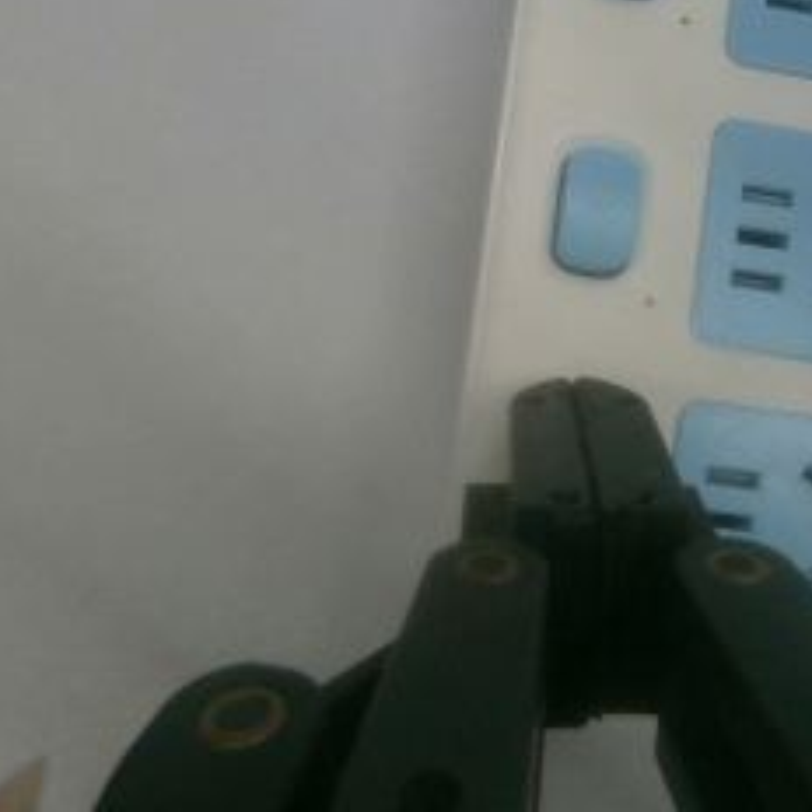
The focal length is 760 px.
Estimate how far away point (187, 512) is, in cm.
13.4
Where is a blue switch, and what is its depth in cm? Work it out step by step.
Location: (593, 211)
Opposite edges: (590, 276), (605, 147)
Size in the image = √((605 - 590)² + (276 - 147)²) = 130 px
Real size ≈ 1.9 cm
Distance = focal length · real size / size in the image = 760 · 1.9 / 130 = 11.1 cm
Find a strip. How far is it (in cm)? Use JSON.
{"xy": [516, 236], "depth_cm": 11.0}
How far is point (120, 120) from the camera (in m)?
0.134
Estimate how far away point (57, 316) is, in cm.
13.3
